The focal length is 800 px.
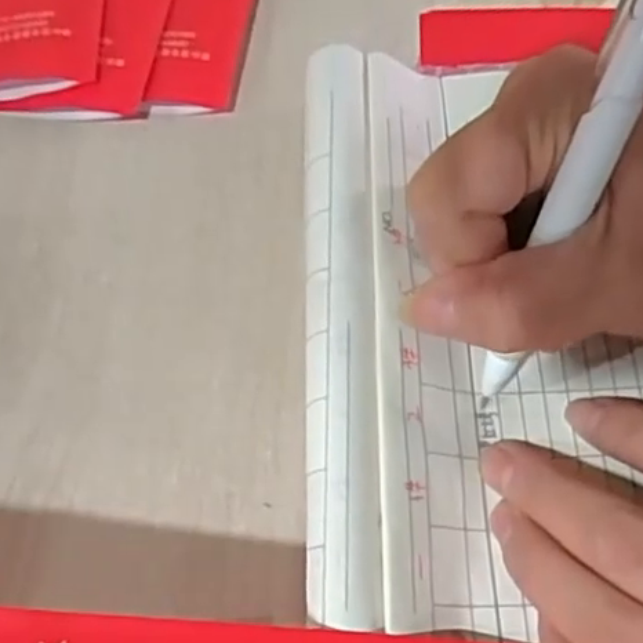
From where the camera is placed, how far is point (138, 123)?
14.03 inches

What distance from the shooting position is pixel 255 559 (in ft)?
0.88

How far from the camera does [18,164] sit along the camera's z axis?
1.147ft

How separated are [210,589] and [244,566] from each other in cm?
1.4

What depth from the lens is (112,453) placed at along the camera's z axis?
28.6 centimetres

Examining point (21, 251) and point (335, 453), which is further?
point (21, 251)

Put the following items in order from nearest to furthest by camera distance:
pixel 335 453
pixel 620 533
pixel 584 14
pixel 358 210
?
pixel 620 533 → pixel 335 453 → pixel 358 210 → pixel 584 14

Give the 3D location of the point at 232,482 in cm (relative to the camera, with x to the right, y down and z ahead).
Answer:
(-3.2, 5.8, 28.0)

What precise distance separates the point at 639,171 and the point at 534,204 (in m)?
0.03

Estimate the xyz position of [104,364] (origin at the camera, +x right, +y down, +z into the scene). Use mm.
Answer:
(-83, 18, 304)

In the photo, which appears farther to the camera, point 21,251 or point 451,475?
point 21,251

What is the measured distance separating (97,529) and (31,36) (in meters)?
0.22

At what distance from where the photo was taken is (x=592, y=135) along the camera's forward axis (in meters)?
0.19

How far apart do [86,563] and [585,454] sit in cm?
16.7

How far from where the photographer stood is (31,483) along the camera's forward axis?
11.02 inches

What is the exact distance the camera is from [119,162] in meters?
0.35

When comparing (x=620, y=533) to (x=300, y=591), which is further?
(x=300, y=591)

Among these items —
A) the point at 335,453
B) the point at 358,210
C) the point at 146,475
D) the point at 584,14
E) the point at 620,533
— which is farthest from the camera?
the point at 584,14

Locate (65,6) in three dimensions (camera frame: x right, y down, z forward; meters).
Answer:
(-0.115, -0.138, 0.370)

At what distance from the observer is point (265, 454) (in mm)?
284

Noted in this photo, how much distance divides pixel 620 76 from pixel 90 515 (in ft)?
0.69

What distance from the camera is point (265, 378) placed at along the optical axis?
0.30 m

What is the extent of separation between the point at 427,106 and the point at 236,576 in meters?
0.18
